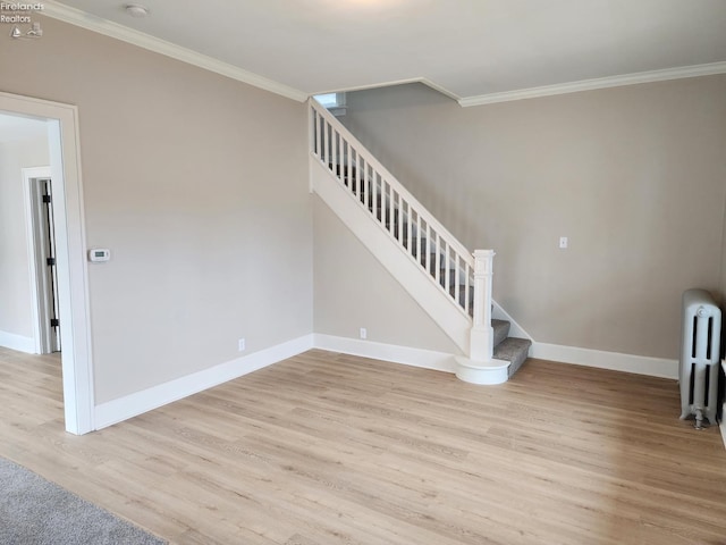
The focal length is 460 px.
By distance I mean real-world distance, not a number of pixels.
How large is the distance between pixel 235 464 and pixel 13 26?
295cm

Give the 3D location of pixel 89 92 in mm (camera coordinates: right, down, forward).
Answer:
(-1870, -1227, 3170)

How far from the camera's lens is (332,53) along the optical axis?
12.3 ft

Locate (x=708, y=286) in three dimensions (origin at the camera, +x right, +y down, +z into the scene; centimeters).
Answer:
(315, 13, 424)

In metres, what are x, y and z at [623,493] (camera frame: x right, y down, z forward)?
(1.44, 1.22, 2.56)

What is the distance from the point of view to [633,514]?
2.37 metres

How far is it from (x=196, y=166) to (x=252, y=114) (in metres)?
0.88

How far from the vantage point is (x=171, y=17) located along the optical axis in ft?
10.1

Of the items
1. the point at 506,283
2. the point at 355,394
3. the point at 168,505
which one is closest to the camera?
the point at 168,505

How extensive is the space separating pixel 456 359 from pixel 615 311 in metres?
1.69

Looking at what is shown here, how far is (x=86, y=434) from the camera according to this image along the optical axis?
3260 mm

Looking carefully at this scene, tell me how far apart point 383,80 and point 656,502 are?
12.7 ft

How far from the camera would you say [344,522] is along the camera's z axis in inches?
91.7

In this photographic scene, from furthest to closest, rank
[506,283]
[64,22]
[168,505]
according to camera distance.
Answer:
[506,283] → [64,22] → [168,505]

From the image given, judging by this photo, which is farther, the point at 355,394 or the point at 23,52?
the point at 355,394

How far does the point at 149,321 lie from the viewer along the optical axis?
3.65 metres

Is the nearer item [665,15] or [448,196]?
[665,15]

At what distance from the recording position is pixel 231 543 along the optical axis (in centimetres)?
218

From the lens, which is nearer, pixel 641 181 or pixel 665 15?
pixel 665 15

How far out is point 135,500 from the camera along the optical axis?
8.27ft

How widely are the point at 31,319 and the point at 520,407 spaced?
533cm

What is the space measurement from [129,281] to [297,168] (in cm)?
228

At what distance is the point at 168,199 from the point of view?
3730 millimetres
